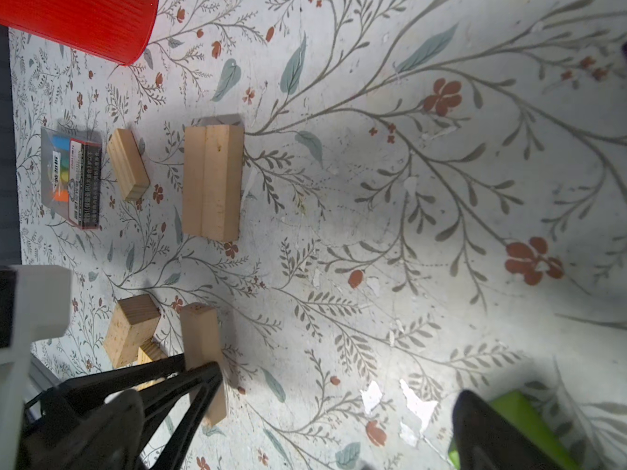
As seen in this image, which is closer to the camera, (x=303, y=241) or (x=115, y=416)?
(x=115, y=416)

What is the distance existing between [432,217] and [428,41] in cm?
7.7

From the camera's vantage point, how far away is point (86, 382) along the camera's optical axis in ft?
0.585

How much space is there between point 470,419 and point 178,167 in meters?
0.255

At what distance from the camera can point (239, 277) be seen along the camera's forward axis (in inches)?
9.00

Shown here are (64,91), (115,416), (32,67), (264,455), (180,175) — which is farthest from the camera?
(32,67)

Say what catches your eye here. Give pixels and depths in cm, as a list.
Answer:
- green block (530, 420): 13.0 cm

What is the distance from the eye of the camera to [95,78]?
1.102 feet

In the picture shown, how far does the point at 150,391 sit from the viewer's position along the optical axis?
0.171m

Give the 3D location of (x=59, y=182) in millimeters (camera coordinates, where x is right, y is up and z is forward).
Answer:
(-309, 60, 366)

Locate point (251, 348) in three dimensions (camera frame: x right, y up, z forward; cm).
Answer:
(-4.5, -7.7, 22.7)

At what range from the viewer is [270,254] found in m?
0.211

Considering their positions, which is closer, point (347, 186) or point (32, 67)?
point (347, 186)

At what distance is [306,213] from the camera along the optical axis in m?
0.192

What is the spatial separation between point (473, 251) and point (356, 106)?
9.0 cm

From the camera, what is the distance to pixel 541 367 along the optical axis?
134 mm

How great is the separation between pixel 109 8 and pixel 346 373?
0.310 metres

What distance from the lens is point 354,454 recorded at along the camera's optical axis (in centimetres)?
18.6
